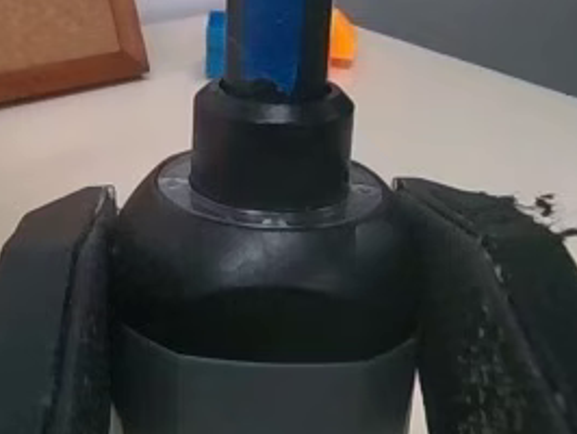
Find the depth of the spot at pixel [465, 168]. Maybe 485 mm.
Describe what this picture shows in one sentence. Two black gripper fingers flank a rounded black object with a collar and a dark, blue-striped shaft, with a wood-edged panel and blue and orange blocks on the white surface behind.
The spot at pixel [293, 391] closer than 40 mm to the lens? Reply YES or NO. NO
Depth order question: does the spot seen at [257, 367] come after the spot at pixel [549, 196] going away from the camera? Reply YES or NO. NO
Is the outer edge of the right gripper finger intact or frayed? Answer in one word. Frayed
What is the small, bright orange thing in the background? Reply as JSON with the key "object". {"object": "block"}
For the spot at pixel [105, 48] and the spot at pixel [24, 296], which is farther from the camera? The spot at pixel [105, 48] is the more distant one.
